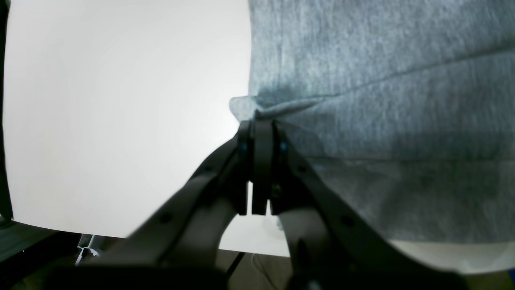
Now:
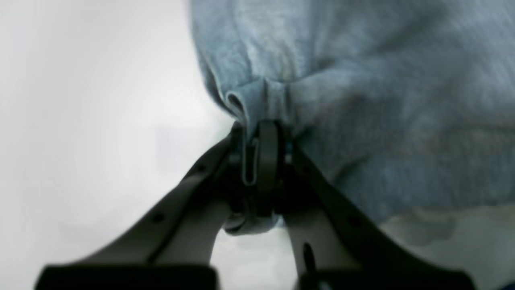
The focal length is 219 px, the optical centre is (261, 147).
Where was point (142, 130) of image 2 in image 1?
[185, 80]
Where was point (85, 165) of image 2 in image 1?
[149, 106]
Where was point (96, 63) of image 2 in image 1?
[162, 31]
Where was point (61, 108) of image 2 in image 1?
[140, 64]
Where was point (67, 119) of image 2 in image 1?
[142, 72]
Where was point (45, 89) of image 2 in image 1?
[133, 51]
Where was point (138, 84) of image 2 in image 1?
[185, 45]
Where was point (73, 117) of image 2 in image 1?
[146, 70]
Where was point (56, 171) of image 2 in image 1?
[133, 110]
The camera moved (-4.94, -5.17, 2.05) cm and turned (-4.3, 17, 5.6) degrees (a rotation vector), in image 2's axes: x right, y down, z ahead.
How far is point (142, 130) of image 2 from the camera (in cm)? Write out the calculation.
Match in image 1: (185, 80)
Lens distortion: small
With the camera's turn undone = (185, 80) rotated by (4.3, -17, -5.6) degrees = (88, 61)
Parallax in y = 61 − 130 = -69 px
Pixels from centre = 61 − 147 = -86 px
Depth = (focal length × move down − pixels from centre × move ahead) / parallax = (219 × (-5.17) − (-86) × 2.05) / (-69) = (-1132.23 − (-176.3)) / (-69) = -955.93 / (-69) = 13.9 cm
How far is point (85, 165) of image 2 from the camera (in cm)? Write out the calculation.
Match in image 1: (149, 106)
Lens distortion: small
With the camera's turn undone = (149, 106) rotated by (4.3, -17, -5.6) degrees = (40, 94)
Parallax in y = 94 − 165 = -71 px
Pixels from centre = 94 − 147 = -53 px
Depth = (focal length × move down − pixels from centre × move ahead) / parallax = (219 × (-5.17) − (-53) × 2.05) / (-71) = (-1132.23 − (-108.65)) / (-71) = -1023.58 / (-71) = 14.4 cm
